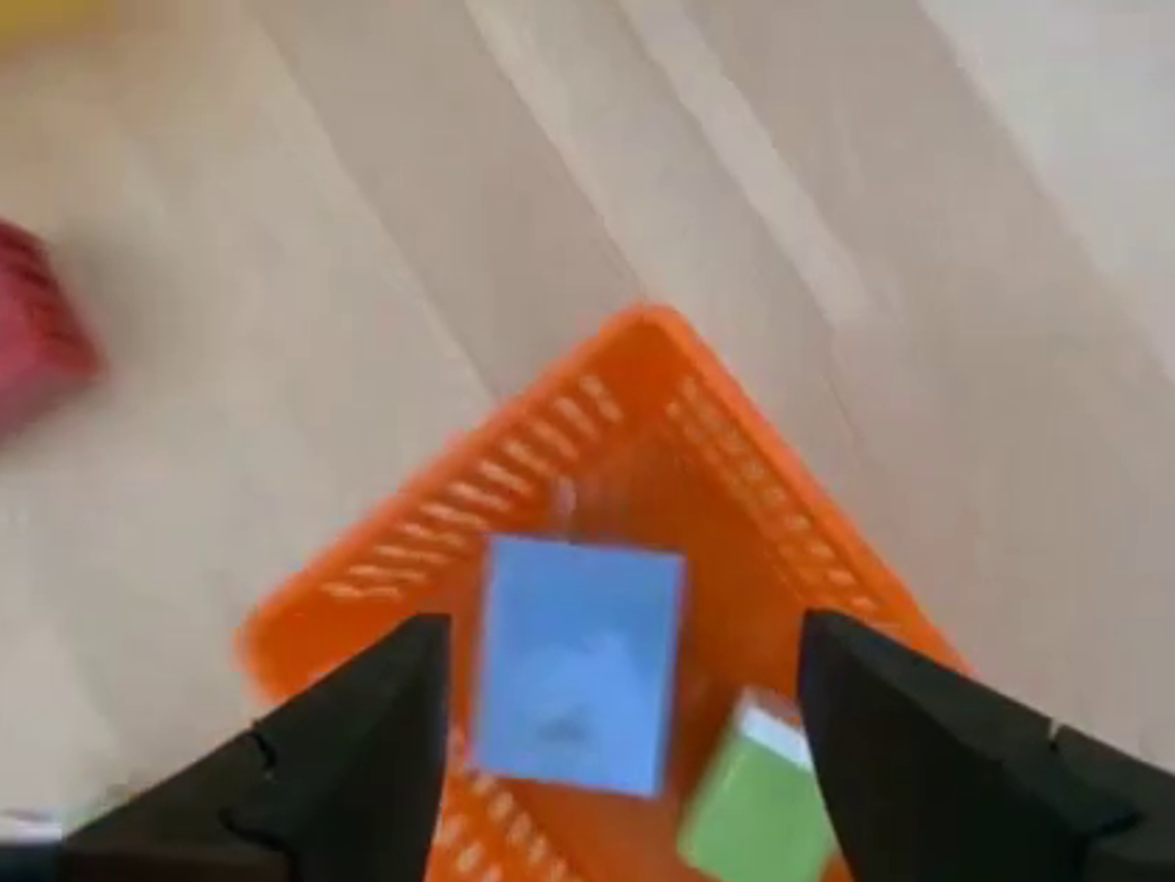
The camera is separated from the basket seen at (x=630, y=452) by 230 millimeters.
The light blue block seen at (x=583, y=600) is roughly 43 millimeters across.
